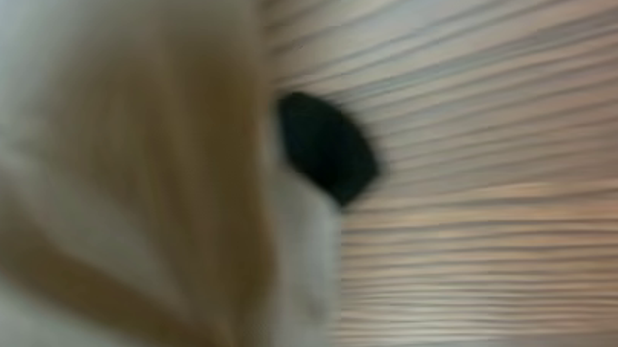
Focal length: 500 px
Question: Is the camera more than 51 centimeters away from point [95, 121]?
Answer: No

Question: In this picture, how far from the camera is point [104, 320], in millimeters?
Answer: 225 millimeters

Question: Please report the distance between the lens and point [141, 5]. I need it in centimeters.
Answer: 19.5 centimeters

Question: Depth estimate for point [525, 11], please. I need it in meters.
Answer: 0.202 meters

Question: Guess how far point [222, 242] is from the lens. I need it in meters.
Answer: 0.220 meters

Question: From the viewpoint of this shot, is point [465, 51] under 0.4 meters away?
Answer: Yes

